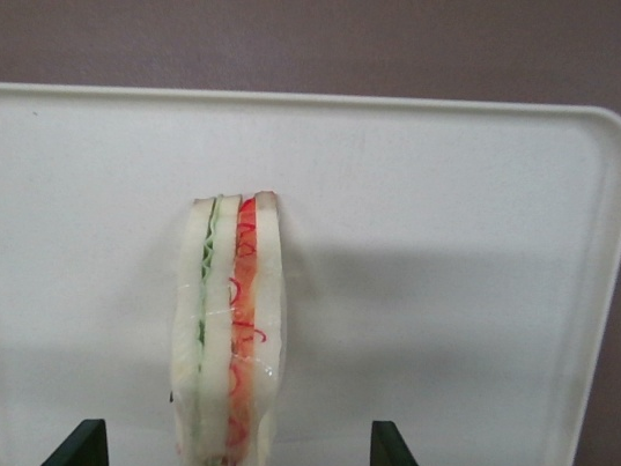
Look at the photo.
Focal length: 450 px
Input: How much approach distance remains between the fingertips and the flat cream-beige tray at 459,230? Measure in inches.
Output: Estimated 4 inches.
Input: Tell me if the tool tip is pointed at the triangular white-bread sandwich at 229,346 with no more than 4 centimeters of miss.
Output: yes
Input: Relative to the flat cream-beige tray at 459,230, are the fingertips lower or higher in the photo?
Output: The fingertips are lower in the photo.
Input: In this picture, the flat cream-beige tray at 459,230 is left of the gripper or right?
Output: Should be right.
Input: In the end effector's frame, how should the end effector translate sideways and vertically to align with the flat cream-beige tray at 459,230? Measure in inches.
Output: It's 5 inches right and 3 inches up.
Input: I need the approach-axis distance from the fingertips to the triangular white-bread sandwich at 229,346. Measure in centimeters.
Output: 4 centimeters forward.
